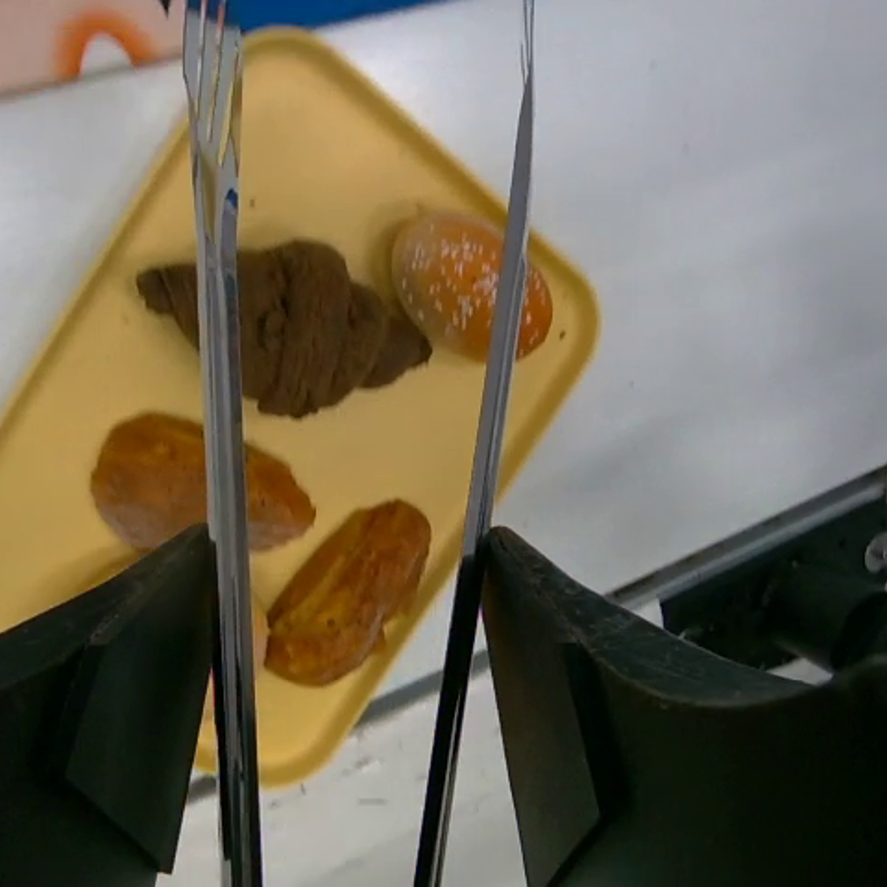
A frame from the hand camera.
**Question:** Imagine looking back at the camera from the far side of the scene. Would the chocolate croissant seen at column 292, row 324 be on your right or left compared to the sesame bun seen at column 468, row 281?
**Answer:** right

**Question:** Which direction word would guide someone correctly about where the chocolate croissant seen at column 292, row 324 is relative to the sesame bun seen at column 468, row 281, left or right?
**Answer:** left

